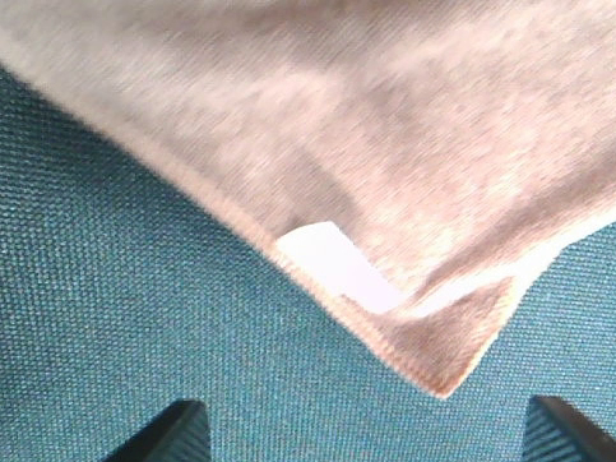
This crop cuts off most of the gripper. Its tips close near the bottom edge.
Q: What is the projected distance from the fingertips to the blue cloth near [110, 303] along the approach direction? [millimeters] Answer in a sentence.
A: Counting only the direction the gripper points, the blue cloth near [110, 303] is ahead of the jaw tips by 74 millimeters.
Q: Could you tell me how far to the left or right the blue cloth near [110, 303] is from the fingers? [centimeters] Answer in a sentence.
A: Relative to the jaws, the side-to-side position of the blue cloth near [110, 303] is 7.5 centimeters to the left.
